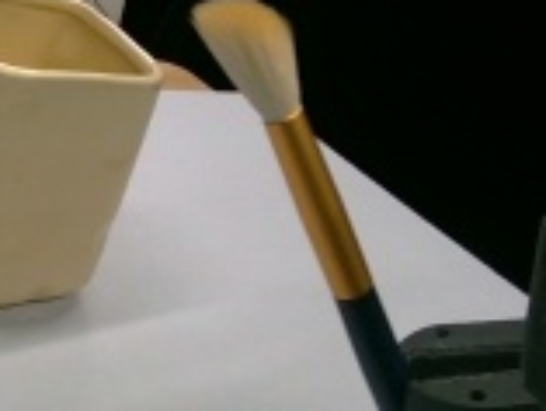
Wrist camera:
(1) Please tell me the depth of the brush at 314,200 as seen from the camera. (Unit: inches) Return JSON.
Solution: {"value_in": 4.8}
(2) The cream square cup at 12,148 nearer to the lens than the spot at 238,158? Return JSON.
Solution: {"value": true}
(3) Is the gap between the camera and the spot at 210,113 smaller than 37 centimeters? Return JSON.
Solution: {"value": false}
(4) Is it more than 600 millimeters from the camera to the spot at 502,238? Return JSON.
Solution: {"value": true}
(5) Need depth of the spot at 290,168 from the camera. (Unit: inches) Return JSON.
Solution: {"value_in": 4.8}
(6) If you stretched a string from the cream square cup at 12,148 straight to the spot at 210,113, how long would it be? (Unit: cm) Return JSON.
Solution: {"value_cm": 33.1}
